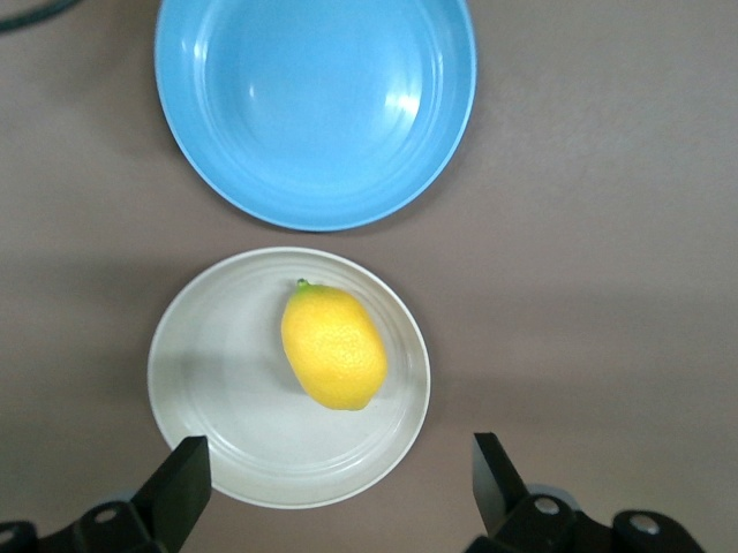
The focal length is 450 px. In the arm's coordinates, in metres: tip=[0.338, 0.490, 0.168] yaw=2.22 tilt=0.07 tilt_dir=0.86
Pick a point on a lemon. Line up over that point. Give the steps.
Lemon: pixel (333, 347)
Where the gripper would land: (349, 343)
Offset right in the image ≈ -0.010 m
Offset up in the image ≈ -0.002 m
Image right, in the arm's axes = (cos(yaw), sin(yaw)) = (cos(2.22), sin(2.22)) = (-0.605, 0.797)
Image up, in the arm's axes = (-sin(yaw), cos(yaw)) = (-0.797, -0.605)
Move = offset right * image right + offset up * image up = -0.010 * (-0.605, 0.797) + (-0.002) * (-0.797, -0.605) = (0.008, -0.007) m
Goal = tip + move = (0.338, 0.490) + (0.008, -0.007) = (0.346, 0.483) m
Distance to move = sqrt(0.008^2 + (-0.007)^2) = 0.011 m
Lined up before moving (within 0.02 m)? 0.011 < 0.02, so yes
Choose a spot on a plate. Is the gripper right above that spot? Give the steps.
Plate: pixel (219, 398)
Where the gripper would land: (349, 343)
Offset right in the image ≈ -0.100 m
Offset up in the image ≈ -0.059 m
Image right, in the arm's axes = (cos(yaw), sin(yaw)) = (cos(2.22), sin(2.22)) = (-0.605, 0.797)
Image up, in the arm's axes = (-sin(yaw), cos(yaw)) = (-0.797, -0.605)
Move = offset right * image right + offset up * image up = -0.100 * (-0.605, 0.797) + (-0.059) * (-0.797, -0.605) = (0.108, -0.044) m
Goal = tip + move = (0.338, 0.490) + (0.108, -0.044) = (0.446, 0.446) m
Distance to move = sqrt(0.108^2 + (-0.044)^2) = 0.117 m
Lined up (within 0.02 m)? 0.117 >= 0.02, so no
